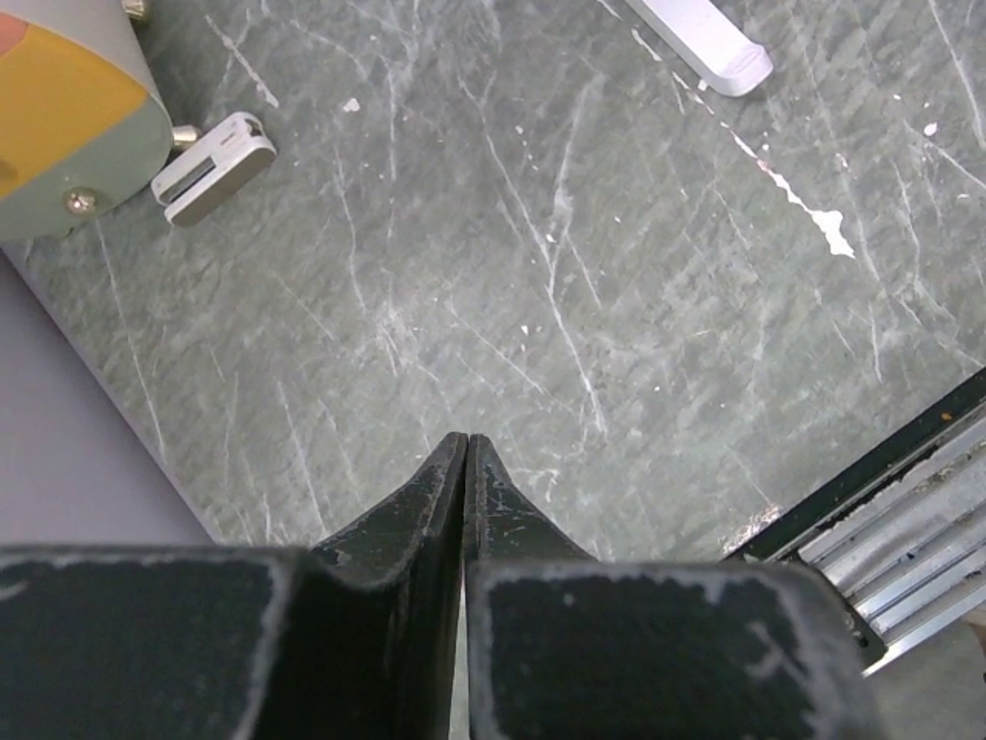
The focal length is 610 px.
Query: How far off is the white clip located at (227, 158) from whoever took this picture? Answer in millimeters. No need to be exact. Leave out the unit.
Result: 462
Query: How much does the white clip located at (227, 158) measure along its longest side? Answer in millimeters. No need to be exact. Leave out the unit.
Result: 102
